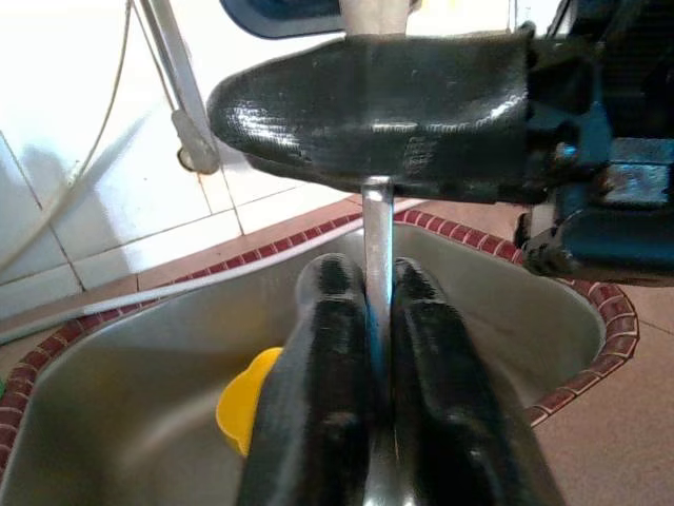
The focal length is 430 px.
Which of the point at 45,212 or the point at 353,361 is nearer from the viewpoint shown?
the point at 353,361

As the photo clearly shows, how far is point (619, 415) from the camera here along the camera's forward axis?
7.66 inches

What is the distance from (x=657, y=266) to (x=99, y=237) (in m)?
0.49

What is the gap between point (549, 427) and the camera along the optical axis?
7.71 inches

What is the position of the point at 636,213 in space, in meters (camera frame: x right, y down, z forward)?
(0.049, -0.006, 0.070)

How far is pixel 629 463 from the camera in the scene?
0.17 metres

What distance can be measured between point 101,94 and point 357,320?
0.45 m

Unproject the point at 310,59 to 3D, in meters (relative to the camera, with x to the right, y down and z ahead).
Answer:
(-0.006, -0.037, 0.081)

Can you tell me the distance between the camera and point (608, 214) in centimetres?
7.1

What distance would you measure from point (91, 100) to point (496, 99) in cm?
45.6

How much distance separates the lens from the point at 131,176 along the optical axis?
45.1 cm

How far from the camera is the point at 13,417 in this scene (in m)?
0.30

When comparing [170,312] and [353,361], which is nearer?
[353,361]

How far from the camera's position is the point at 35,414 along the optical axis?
0.32 m

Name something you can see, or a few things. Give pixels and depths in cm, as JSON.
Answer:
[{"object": "thin flat metal utensil handle", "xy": [375, 227], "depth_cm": 8.5}]

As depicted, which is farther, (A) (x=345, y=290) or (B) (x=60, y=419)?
(B) (x=60, y=419)

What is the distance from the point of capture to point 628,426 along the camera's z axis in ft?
0.62

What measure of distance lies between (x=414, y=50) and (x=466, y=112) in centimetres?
1.5
